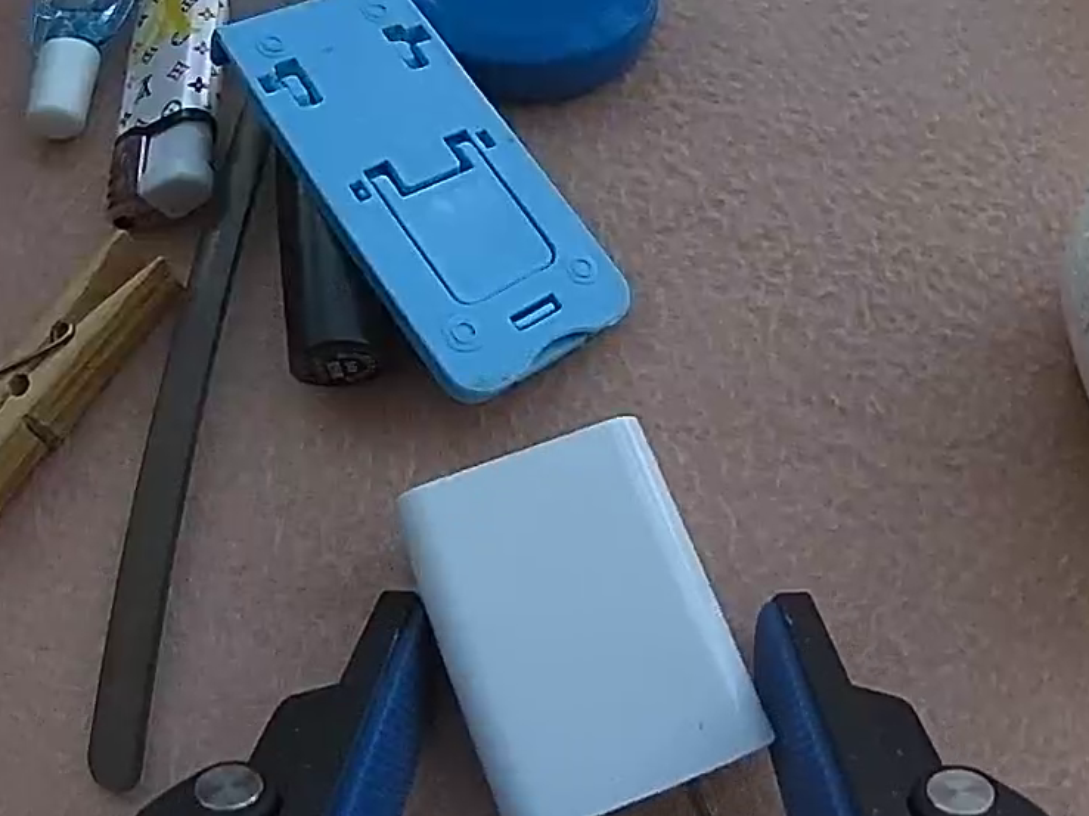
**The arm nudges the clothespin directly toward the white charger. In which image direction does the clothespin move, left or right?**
right

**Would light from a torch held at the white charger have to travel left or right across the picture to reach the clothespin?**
left

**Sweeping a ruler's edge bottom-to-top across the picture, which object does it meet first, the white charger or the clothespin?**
the white charger

